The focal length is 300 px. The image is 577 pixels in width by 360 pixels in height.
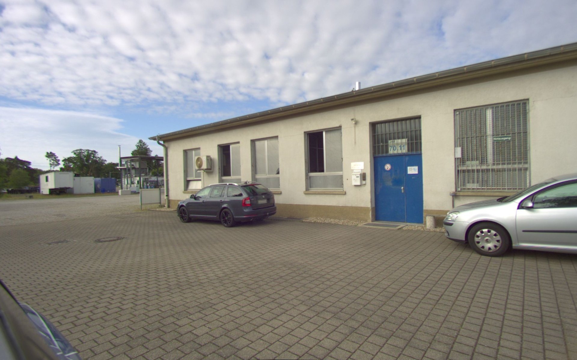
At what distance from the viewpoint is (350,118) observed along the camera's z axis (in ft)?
33.6

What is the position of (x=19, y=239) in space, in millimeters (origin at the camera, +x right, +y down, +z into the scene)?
(-9106, 2017, 10317)

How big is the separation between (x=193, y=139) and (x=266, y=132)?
17.6 feet

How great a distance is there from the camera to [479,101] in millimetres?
7878

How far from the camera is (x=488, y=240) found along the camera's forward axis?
5413 mm

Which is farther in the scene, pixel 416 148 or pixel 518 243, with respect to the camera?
pixel 416 148

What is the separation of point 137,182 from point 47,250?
5431 cm

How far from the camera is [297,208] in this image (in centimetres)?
1171

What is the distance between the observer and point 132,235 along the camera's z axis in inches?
406

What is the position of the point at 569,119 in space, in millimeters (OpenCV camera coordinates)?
(6483, -1322, 6802)

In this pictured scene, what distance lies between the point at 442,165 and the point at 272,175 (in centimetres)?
652

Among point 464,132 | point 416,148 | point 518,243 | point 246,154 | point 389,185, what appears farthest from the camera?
point 246,154

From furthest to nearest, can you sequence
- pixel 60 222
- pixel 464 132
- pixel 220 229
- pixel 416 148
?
1. pixel 60 222
2. pixel 220 229
3. pixel 416 148
4. pixel 464 132

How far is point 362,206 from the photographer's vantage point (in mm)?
9969

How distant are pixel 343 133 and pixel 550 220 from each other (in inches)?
249

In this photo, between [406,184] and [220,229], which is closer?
[406,184]

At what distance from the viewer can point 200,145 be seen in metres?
15.6

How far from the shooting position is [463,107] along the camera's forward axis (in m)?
8.07

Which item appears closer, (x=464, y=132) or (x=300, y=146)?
(x=464, y=132)

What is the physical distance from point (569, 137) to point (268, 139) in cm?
922

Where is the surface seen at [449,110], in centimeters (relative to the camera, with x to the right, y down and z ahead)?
(458, -184, 831)

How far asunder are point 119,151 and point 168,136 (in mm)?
53563

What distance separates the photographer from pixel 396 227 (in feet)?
31.3
